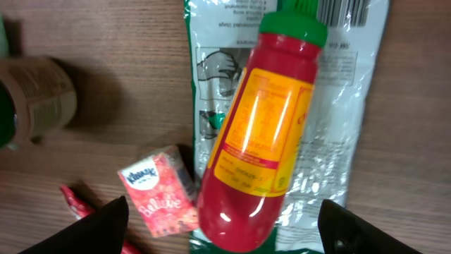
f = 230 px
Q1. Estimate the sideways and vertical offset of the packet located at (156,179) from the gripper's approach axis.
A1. left by 0.055 metres, down by 0.046 metres

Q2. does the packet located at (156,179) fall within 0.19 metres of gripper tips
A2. yes

